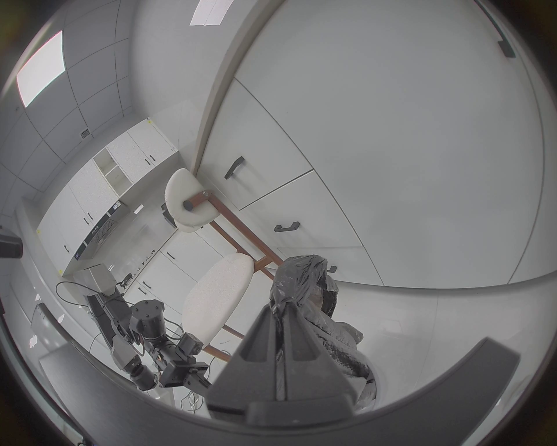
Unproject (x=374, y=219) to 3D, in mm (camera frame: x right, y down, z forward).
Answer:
(186, -8, 260)

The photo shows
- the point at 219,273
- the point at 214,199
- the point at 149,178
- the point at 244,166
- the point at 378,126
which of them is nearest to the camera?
the point at 378,126

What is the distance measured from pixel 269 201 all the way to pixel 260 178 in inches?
2.93

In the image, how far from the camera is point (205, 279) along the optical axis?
0.623 m

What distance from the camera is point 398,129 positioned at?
0.446 feet

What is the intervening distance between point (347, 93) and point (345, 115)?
1.14 inches

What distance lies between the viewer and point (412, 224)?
0.702ft

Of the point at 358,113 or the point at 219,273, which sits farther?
the point at 219,273

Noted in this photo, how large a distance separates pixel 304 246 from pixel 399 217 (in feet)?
1.031

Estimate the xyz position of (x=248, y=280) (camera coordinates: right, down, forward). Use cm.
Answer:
(-9.3, 17.8, 45.0)

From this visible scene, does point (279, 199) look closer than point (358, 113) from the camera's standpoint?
No

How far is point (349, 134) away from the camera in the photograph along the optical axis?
179mm

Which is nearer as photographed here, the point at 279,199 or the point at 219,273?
the point at 279,199

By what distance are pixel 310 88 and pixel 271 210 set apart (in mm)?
322

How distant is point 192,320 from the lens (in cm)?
42.4

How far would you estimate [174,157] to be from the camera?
164.4cm

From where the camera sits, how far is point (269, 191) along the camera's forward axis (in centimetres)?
37.5

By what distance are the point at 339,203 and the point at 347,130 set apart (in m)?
0.141

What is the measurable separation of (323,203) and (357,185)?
89 mm

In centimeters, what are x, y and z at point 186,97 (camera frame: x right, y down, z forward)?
(-74.9, -103.4, 89.4)

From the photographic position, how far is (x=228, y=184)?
458mm

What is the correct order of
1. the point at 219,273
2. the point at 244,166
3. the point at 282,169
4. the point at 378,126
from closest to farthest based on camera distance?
the point at 378,126, the point at 282,169, the point at 244,166, the point at 219,273

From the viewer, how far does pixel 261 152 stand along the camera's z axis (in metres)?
0.290
